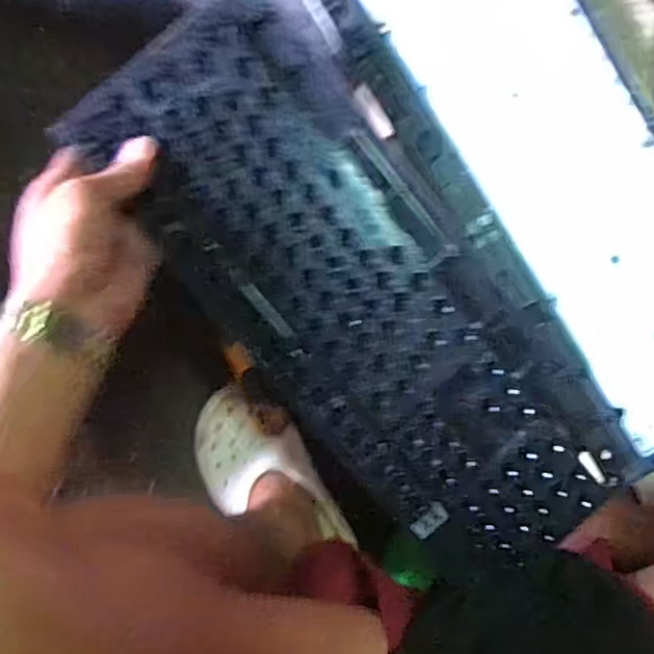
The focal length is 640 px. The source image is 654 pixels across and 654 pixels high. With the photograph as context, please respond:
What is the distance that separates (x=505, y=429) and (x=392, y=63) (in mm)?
287

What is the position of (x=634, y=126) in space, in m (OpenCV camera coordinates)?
(0.228, -0.147, 0.461)

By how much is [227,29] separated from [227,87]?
3.6 cm

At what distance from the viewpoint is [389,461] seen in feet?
1.480

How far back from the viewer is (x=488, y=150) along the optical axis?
482mm

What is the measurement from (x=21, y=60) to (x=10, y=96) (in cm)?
4.4

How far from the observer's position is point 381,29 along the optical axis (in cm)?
50.0

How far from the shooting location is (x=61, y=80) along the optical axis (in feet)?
2.518

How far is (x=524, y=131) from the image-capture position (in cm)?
47.8

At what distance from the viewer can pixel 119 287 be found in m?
0.419

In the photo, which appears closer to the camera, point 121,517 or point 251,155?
point 121,517

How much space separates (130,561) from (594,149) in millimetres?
415

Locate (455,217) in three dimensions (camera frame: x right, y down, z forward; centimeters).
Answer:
(9.4, -7.7, 45.9)

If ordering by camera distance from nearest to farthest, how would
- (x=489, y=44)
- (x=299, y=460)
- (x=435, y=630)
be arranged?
(x=435, y=630)
(x=489, y=44)
(x=299, y=460)

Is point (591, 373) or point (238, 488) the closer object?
point (591, 373)

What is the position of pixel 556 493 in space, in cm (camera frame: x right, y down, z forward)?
(17.2, 12.5, 45.3)

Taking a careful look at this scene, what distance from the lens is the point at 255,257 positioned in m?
0.448

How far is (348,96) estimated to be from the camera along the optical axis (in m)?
0.460

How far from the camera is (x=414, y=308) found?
1.480 ft

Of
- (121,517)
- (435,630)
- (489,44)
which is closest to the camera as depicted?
(121,517)

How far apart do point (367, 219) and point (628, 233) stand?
197mm

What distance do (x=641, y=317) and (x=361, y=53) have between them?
0.956 feet

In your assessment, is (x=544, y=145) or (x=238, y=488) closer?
(x=544, y=145)
